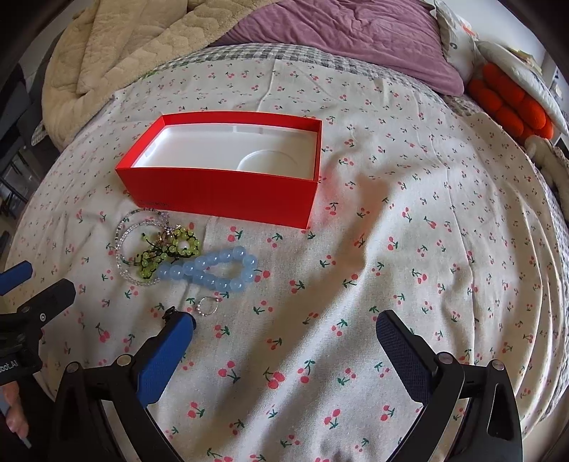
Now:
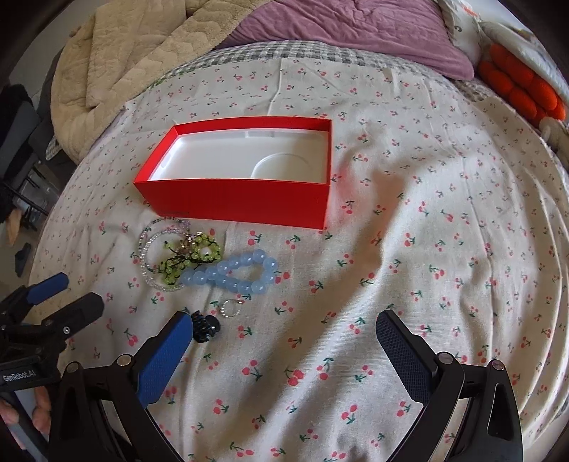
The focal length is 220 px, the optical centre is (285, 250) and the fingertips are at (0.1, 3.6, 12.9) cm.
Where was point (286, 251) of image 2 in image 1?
[267, 249]
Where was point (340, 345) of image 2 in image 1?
[321, 348]
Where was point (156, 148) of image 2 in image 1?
[141, 137]
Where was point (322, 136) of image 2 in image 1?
[311, 136]
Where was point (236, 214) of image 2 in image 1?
[219, 208]
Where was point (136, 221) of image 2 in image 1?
[114, 211]
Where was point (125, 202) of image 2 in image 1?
[105, 190]
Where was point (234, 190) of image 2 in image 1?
[219, 182]
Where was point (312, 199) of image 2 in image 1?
[299, 195]
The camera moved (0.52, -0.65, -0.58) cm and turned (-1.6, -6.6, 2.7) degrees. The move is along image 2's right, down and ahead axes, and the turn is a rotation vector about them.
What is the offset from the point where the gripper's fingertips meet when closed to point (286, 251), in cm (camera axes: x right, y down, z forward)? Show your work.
Same point in image 1: (267, 249)
Lens distortion: small
With the camera's turn undone = (267, 249) rotated by (1.6, 6.6, -2.7) degrees = (292, 243)
Shift in y = 243 - 251 = -8 px, too small to triangulate
Depth ~ 18.9 cm
Right of the camera = (x - centre x) * depth / focal length = (286 - 285) * 18.9 / 220 = 0.1 cm
Down from the camera = (y - centre y) * depth / focal length = (251 - 250) * 18.9 / 220 = 0.1 cm
Offset = (right, down, depth) - fingertips = (0.1, 0.1, 18.9) - (0.1, 3.6, 12.9) = (0.0, -3.5, 6.0) cm
Between the fingers? no
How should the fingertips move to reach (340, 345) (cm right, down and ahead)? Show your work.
Same point in image 1: (321, 348)
Lens distortion: too large to triangulate
Depth ~ 14.7 cm
Right of the camera ~ 4.0 cm
Down from the camera ~ 7.0 cm
Offset = (right, down, depth) - fingertips = (4.0, 7.0, 14.7) - (0.1, 3.6, 12.9) = (3.9, 3.4, 1.8) cm
Between the fingers? no
